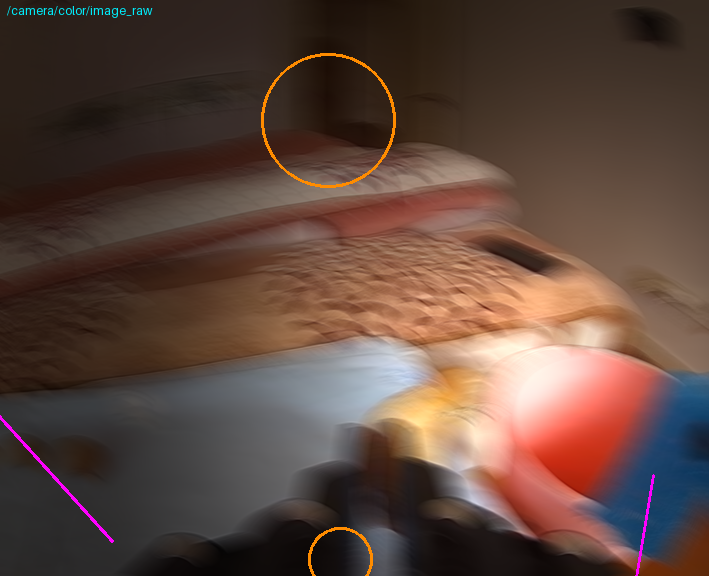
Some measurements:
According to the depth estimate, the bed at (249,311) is 503 mm from the camera.
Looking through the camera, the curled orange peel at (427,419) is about 125 mm away.
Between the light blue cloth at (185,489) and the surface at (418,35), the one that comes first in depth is the light blue cloth at (185,489).
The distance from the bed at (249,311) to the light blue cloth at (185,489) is 273 mm.
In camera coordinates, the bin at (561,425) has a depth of 372 mm.
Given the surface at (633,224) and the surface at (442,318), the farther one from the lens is the surface at (633,224).
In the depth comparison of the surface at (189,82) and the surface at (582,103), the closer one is the surface at (582,103).
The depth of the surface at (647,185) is 1093 mm.
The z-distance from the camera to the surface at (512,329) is 520 mm.
